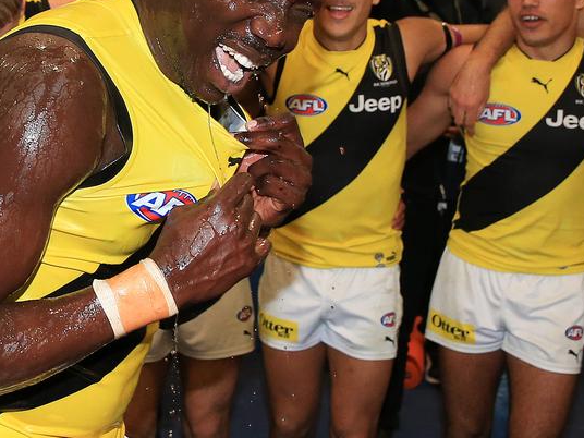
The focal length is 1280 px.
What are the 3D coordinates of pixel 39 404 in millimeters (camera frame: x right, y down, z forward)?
(-408, 302, 2044)

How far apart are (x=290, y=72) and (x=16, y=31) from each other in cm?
222

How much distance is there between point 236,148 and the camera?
2.17 m

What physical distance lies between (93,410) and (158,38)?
0.62 metres

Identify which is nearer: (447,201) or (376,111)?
(376,111)

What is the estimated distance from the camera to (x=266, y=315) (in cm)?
404

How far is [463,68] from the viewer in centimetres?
396

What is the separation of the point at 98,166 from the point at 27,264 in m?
0.20

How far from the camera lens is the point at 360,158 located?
4009 mm

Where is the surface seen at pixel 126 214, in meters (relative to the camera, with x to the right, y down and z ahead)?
(-0.25, -0.01, 1.95)

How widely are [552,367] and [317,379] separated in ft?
2.38

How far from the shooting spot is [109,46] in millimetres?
1961

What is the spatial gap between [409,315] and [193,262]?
376 centimetres

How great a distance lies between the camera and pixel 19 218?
172cm

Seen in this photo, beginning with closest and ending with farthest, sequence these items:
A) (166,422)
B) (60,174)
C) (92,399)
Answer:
1. (60,174)
2. (92,399)
3. (166,422)

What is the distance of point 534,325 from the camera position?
3.83m

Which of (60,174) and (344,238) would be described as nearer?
(60,174)

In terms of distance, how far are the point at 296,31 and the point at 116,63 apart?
30 centimetres

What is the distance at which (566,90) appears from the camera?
389cm

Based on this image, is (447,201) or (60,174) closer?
(60,174)

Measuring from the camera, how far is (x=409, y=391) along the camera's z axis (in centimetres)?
617

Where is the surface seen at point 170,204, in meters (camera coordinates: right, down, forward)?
(-0.19, -0.02, 1.99)

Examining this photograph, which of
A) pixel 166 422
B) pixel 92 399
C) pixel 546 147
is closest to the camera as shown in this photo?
pixel 92 399
